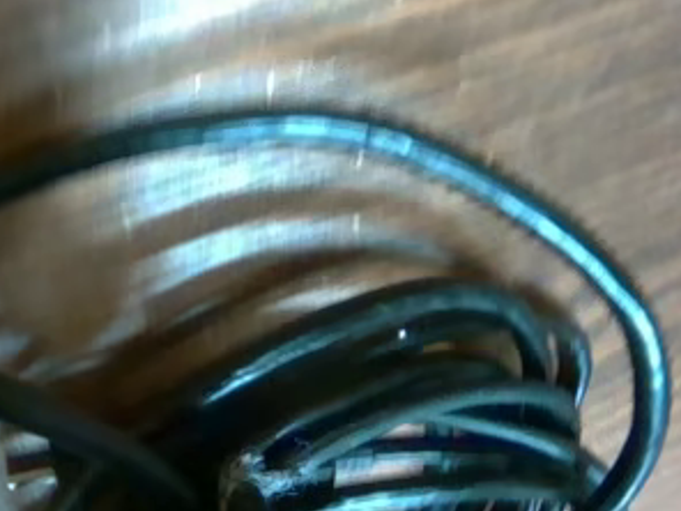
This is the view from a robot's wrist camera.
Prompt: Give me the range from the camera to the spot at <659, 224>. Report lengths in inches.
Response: It's 5.6 inches away.

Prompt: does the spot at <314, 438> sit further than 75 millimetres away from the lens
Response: Yep.

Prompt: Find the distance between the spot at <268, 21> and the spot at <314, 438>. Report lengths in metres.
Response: About 0.059 metres apart.

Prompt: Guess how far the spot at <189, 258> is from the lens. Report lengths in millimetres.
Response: Close to 102 millimetres.

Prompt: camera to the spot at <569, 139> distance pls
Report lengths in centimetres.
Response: Estimated at 12.2 centimetres.

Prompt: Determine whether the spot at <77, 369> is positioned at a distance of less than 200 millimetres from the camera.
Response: Yep.

